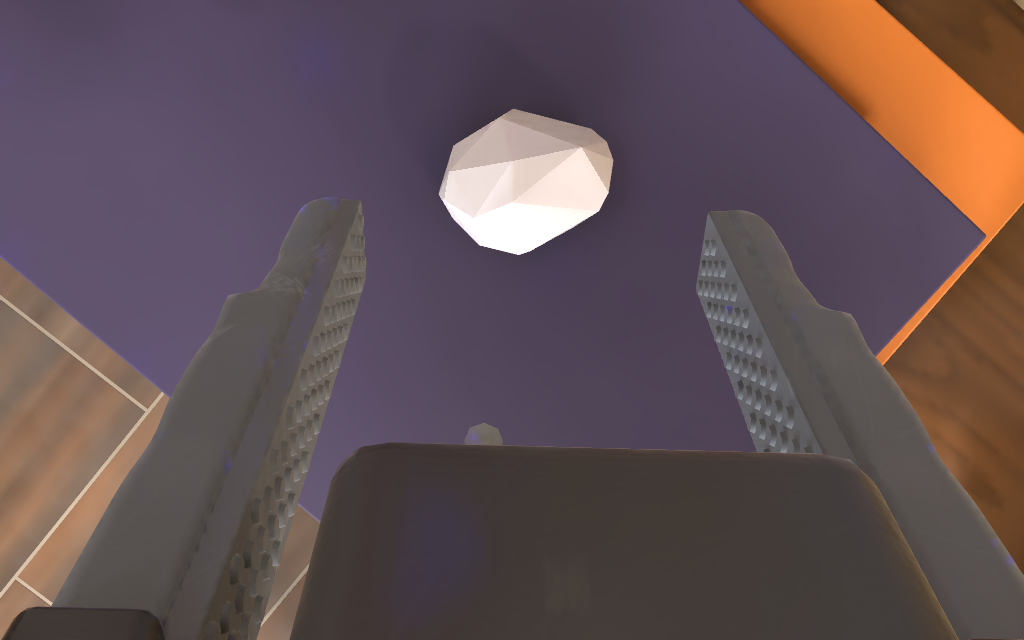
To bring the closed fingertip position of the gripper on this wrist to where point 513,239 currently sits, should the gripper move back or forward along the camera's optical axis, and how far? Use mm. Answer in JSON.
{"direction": "forward", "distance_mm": 44}

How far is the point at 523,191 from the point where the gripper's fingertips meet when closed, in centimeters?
4.0

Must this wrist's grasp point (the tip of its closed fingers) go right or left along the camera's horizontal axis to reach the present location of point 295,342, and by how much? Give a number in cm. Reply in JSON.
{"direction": "left", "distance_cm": 3.3}

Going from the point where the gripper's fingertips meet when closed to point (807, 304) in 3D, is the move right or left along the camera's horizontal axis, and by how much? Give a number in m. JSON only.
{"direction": "right", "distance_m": 0.040}

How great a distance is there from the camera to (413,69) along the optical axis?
0.717ft

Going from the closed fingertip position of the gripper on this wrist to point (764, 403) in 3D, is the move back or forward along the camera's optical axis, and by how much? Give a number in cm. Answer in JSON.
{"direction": "back", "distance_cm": 4.4}

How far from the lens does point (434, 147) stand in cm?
22.1

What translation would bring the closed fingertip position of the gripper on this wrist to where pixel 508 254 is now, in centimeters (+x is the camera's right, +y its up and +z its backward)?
(-0.5, 0.2, -5.6)

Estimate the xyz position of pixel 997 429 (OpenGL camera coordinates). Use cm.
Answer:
(16.9, -3.8, -30.9)

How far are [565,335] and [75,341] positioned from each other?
1141mm

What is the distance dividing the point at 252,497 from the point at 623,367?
5.70 inches

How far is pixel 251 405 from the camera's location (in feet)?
0.347

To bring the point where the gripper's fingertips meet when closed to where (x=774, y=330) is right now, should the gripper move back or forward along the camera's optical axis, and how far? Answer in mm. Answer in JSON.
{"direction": "back", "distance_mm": 41}

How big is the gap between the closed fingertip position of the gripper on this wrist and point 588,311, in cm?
6.1

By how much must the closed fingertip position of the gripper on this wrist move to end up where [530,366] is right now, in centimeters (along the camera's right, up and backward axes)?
(0.1, -2.6, -5.9)

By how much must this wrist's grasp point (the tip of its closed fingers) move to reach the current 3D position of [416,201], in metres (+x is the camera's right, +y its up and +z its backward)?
(-0.028, 0.015, -0.054)

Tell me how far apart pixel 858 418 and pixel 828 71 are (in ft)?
0.571

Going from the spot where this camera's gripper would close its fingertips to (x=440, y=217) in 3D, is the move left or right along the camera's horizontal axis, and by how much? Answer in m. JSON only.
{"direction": "left", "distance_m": 0.022}

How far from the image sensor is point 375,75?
0.717 feet

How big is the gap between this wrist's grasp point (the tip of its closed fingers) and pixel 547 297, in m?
0.058
